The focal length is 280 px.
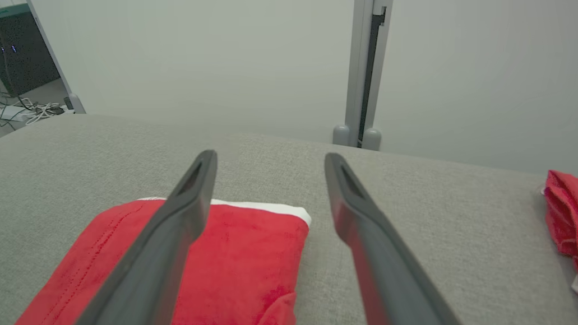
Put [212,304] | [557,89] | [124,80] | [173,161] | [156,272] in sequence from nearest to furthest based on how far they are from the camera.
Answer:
[156,272], [212,304], [173,161], [557,89], [124,80]

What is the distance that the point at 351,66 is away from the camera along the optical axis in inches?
22.99

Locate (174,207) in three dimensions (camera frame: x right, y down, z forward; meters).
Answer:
(-0.033, 0.013, 0.077)

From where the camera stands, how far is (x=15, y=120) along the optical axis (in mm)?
1379

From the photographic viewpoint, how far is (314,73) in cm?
61.6

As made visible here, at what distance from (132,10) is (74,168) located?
533mm

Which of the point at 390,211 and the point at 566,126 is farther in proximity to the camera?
the point at 566,126

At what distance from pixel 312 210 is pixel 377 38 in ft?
1.40

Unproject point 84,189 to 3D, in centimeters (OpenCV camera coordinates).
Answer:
(-24.2, 3.2, 31.2)

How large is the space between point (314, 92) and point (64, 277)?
56.8 centimetres

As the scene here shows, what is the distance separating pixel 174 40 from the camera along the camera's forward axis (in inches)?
26.75

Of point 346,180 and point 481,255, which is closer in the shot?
point 346,180

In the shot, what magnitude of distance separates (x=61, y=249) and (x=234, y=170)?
187 mm

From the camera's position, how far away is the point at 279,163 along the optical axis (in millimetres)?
354

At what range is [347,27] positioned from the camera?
0.54m

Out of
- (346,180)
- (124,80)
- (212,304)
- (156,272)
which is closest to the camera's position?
(156,272)

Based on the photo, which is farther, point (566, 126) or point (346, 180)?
point (566, 126)

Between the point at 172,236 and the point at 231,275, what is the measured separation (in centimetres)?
12.0

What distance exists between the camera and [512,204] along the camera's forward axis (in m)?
0.29

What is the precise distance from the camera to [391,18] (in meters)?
0.51

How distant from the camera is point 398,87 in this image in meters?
0.58

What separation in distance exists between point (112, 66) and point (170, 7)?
0.33m

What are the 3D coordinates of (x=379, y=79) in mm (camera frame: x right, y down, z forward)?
(192, -177, 582)
